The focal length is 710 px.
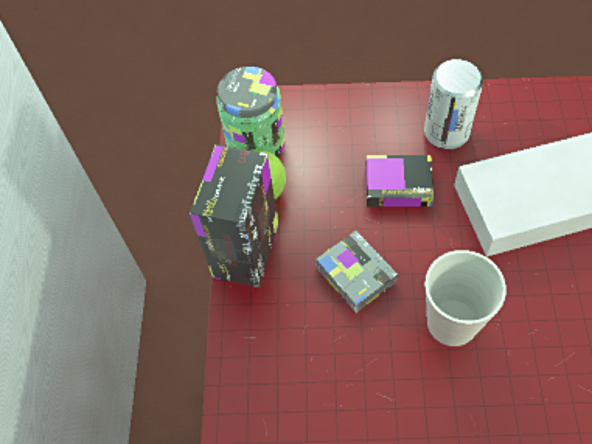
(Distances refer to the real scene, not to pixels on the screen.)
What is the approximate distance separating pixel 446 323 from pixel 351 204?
25.0cm

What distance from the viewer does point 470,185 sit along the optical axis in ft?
3.04

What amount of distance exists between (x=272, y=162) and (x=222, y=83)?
0.400 feet

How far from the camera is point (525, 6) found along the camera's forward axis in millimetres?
2104

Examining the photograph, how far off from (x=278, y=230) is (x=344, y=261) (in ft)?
0.36

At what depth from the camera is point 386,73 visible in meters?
2.00

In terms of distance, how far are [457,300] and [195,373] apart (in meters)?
0.86

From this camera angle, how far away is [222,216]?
0.78 metres

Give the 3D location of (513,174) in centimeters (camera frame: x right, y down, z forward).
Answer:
(28.9, -6.3, 93.0)

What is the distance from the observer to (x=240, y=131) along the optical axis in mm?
942

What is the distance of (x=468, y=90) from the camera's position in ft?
2.99

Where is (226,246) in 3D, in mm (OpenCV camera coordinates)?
(-82, 28, 838)

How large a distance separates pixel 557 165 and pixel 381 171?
234 millimetres

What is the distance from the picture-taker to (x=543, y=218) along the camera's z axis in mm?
895

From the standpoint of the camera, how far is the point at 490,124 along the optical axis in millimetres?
1031

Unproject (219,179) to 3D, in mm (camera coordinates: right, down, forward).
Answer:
(-86, -48, 809)

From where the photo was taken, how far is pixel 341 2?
215.1 centimetres
